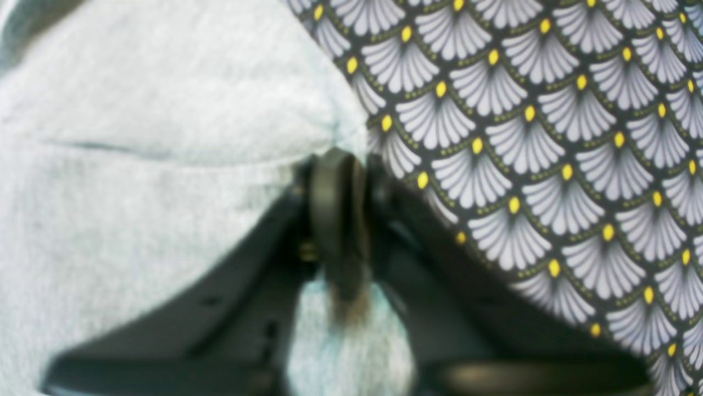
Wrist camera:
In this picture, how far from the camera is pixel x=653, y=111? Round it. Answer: It's about 0.13 m away.
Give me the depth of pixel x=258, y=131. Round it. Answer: It's roughly 0.11 m from the lens.
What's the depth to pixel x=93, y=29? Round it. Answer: I'd estimate 0.12 m.
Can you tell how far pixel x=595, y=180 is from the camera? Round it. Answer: That's 0.12 m.
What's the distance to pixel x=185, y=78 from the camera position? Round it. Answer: It's about 0.12 m away.
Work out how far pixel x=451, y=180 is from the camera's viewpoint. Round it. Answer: The depth is 0.12 m.
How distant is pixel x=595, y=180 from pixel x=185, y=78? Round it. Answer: I'd say 0.17 m.
